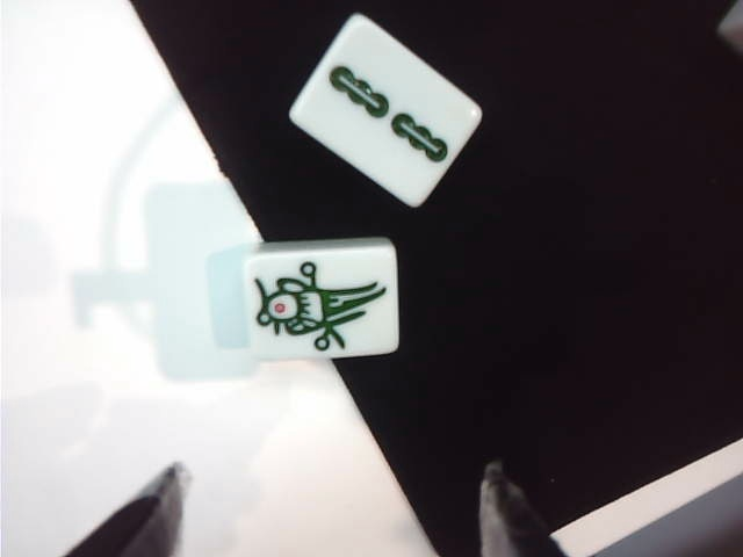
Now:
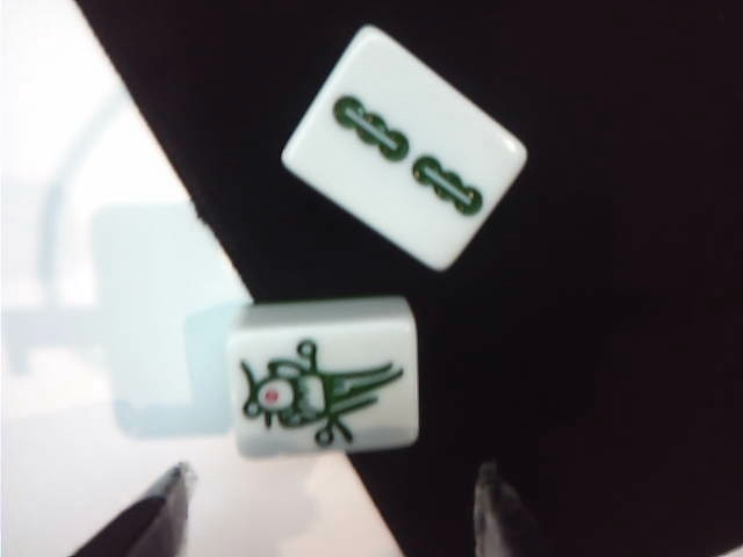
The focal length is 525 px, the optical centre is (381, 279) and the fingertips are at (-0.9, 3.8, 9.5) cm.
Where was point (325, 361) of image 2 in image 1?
[322, 279]
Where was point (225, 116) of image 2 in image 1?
[245, 87]
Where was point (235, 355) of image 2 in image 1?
[250, 274]
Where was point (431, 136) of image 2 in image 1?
[406, 98]
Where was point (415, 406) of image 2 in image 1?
[395, 318]
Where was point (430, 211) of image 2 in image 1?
[405, 157]
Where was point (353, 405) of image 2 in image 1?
[345, 316]
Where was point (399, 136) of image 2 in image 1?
[381, 97]
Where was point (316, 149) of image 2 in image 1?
[316, 106]
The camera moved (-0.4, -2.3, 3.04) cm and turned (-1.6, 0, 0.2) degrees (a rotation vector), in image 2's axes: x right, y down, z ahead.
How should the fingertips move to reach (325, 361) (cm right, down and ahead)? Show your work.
Match in image 1: (322, 279)
Lens distortion: small
With the camera's turn undone = (322, 279) rotated by (1.6, 0, -0.2) degrees = (322, 265)
Shift in y = 265 − 361 = -96 px
Pixels from centre = 265 − 279 = -14 px
Depth = (focal length × move down − pixels from centre × move ahead) / shift = (525 × (-2.3) − (-14) × 3.04) / (-96) = (-1207.5 − (-42.56)) / (-96) = -1164.94 / (-96) = 12.1 cm
Right of the camera = (x − centre x) × depth / focal length = (325 − 381) × 12.1 / 525 = -1.3 cm
Down from the camera = (y − centre y) × depth / focal length = (361 − 279) × 12.1 / 525 = 1.9 cm
Offset = (right, down, depth) − fingertips = (-1.3, 1.9, 12.1) − (-0.9, 3.8, 9.5) = (-0.4, -1.9, 2.6) cm
Would the fingertips close on that exact spot? no
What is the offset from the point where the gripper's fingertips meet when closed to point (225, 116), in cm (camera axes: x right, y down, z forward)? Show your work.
Match in image 1: (245, 87)
Lens distortion: small
With the camera's turn undone = (245, 87) rotated by (1.6, 0, -0.2) degrees = (243, 71)
Shift in y = 71 − 116 = -45 px
Pixels from centre = 71 − 279 = -208 px
Depth = (focal length × move down − pixels from centre × move ahead) / shift = (525 × (-2.3) − (-208) × 3.04) / (-45) = (-1207.5 − (-632.32)) / (-45) = -575.18 / (-45) = 12.8 cm
Right of the camera = (x − centre x) × depth / focal length = (225 − 381) × 12.8 / 525 = -3.8 cm
Down from the camera = (y − centre y) × depth / focal length = (116 − 279) × 12.8 / 525 = -4.0 cm
Offset = (right, down, depth) − fingertips = (-3.8, -4.0, 12.8) − (-0.9, 3.8, 9.5) = (-2.9, -7.8, 3.3) cm
Would the fingertips close on that exact spot? no
